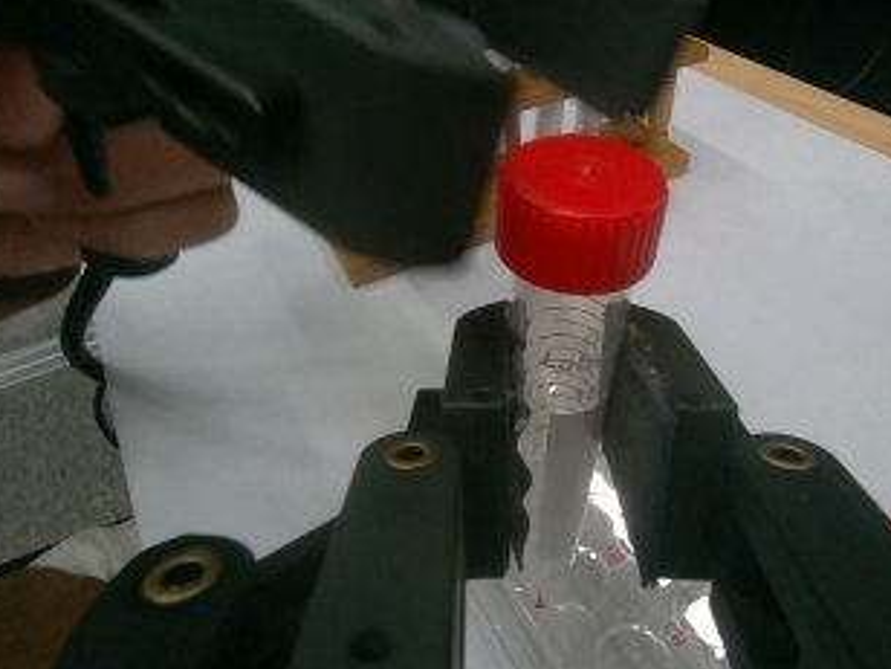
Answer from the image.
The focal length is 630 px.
narrower than 3 centimetres, the red cap seen at 582,186? Write 1 for yes and 0 for no. -> 1
Work out how far the red cap seen at 582,186 is from the camera's viewpoint. Use centimeters. A rough figure will do. Leave out the unit. -> 6
